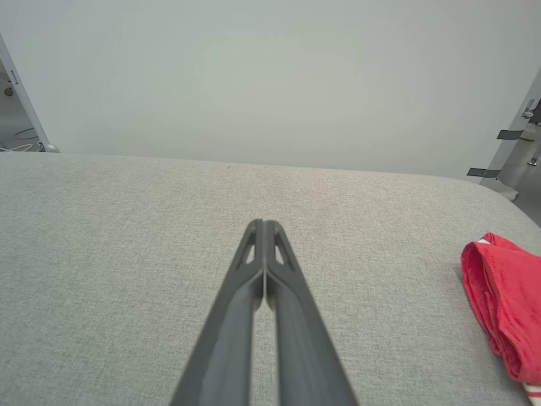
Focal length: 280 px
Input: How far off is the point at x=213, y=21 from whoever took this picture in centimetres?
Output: Roughly 54.0 cm from the viewpoint.
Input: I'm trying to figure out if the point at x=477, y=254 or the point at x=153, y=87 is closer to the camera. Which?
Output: It's the point at x=477, y=254.
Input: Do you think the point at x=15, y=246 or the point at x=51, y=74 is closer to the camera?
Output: The nearer one is the point at x=15, y=246.
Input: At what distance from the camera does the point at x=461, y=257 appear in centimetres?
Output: 29.3 cm, roughly.
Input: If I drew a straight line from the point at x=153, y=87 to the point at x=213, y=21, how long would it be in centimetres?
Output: 21.4 cm
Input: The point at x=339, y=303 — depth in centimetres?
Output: Looks like 25.9 cm.
